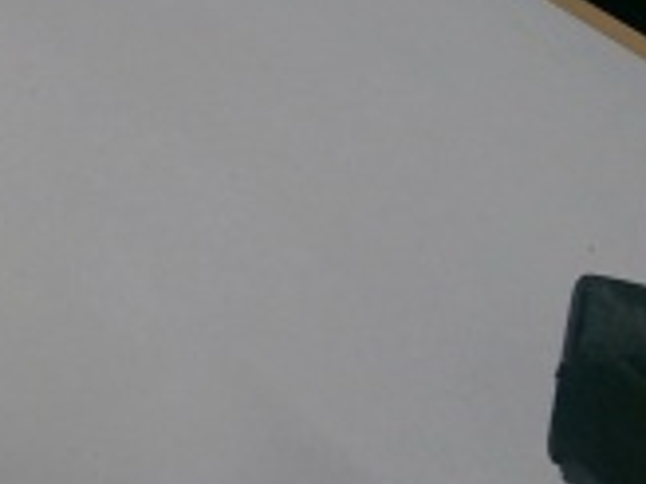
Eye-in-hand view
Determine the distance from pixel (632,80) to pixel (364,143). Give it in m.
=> roughly 0.171 metres
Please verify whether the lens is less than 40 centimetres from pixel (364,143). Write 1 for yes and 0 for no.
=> 1
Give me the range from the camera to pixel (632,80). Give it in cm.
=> Around 39.1 centimetres.
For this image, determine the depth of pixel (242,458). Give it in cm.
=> Approximately 16.3 centimetres.
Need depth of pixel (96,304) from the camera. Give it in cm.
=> I'd say 17.7 centimetres.
